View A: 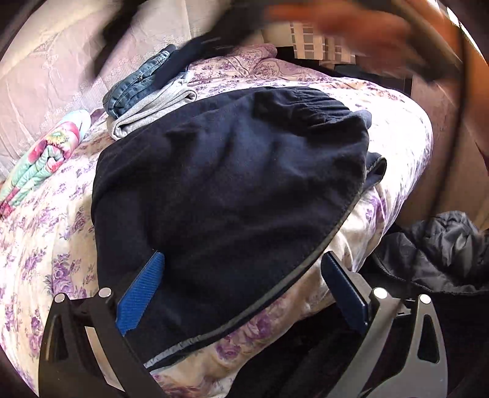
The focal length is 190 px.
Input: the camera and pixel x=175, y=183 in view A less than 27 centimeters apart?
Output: yep
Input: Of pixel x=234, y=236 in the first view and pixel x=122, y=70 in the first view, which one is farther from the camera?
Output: pixel x=122, y=70 in the first view
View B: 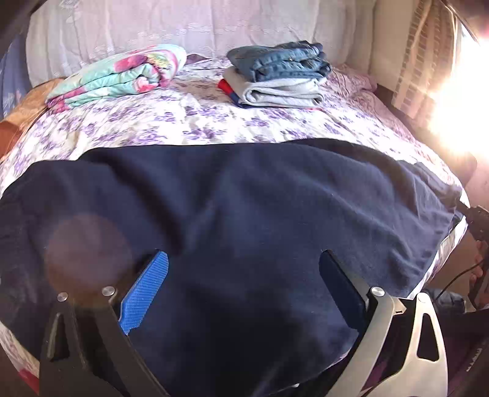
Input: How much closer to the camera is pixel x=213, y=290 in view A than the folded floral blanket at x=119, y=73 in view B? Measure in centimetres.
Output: 24.2 centimeters
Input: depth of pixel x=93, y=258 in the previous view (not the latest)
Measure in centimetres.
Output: approximately 12.2 centimeters
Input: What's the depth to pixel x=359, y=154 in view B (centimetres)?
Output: approximately 19.1 centimeters
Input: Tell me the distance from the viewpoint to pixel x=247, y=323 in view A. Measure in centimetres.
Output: approximately 8.7 centimeters
